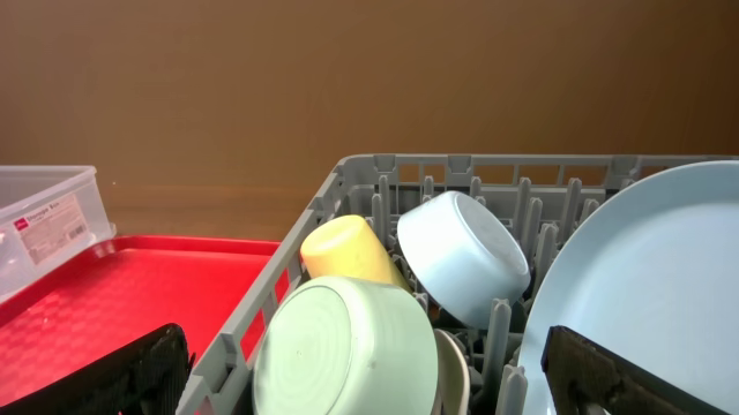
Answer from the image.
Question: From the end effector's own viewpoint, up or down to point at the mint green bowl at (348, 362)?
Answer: Down

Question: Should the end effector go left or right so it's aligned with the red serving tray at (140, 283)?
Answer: Left

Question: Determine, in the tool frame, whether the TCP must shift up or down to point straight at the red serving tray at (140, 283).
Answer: Down

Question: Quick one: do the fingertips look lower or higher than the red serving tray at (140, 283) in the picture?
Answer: Lower

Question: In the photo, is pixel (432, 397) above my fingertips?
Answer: No

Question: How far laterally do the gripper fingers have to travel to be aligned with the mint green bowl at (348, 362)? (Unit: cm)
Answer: 0.9 centimetres left

